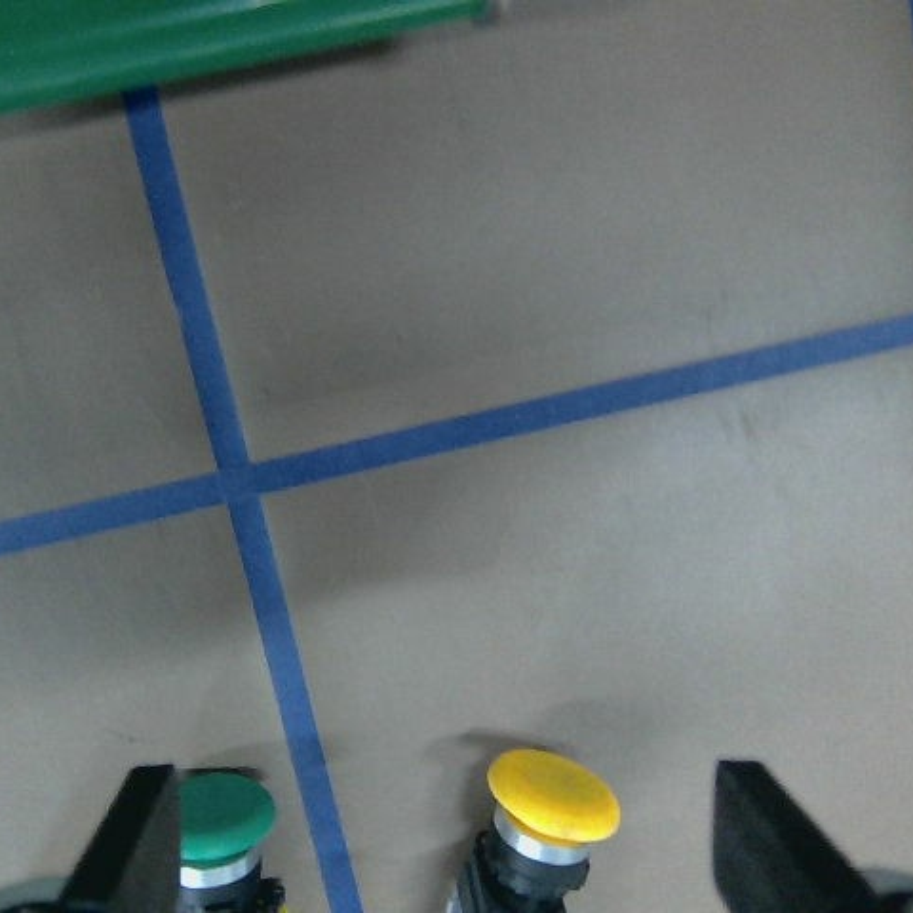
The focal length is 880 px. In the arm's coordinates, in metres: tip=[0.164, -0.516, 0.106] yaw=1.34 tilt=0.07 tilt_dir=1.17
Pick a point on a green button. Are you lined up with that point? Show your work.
Green button: pixel (229, 813)
Where the gripper would land: (400, 608)
Error right in the image ≈ -0.052 m
Error up in the image ≈ -0.054 m
Image right, in the arm's axes = (cos(yaw), sin(yaw)) = (cos(1.34), sin(1.34)) = (0.229, 0.973)
Image up, in the arm's axes = (-sin(yaw), cos(yaw)) = (-0.973, 0.229)
Move = error right * image right + error up * image up = -0.052 * (0.229, 0.973) + (-0.054) * (-0.973, 0.229) = (0.041, -0.063) m
Goal = tip + move = (0.164, -0.516) + (0.041, -0.063) = (0.205, -0.579) m
Distance to move = sqrt(0.041^2 + (-0.063)^2) = 0.075 m
Lined up (within 0.02 m)? 0.075 >= 0.02, so no
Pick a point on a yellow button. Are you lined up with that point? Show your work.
Yellow button: pixel (550, 794)
Where the gripper would land: (400, 608)
Error right in the image ≈ 0.042 m
Error up in the image ≈ -0.053 m
Image right, in the arm's axes = (cos(yaw), sin(yaw)) = (cos(1.34), sin(1.34)) = (0.229, 0.973)
Image up, in the arm's axes = (-sin(yaw), cos(yaw)) = (-0.973, 0.229)
Move = error right * image right + error up * image up = 0.042 * (0.229, 0.973) + (-0.053) * (-0.973, 0.229) = (0.061, 0.029) m
Goal = tip + move = (0.164, -0.516) + (0.061, 0.029) = (0.225, -0.487) m
Distance to move = sqrt(0.061^2 + 0.029^2) = 0.068 m
Lined up (within 0.02 m)? 0.068 >= 0.02, so no
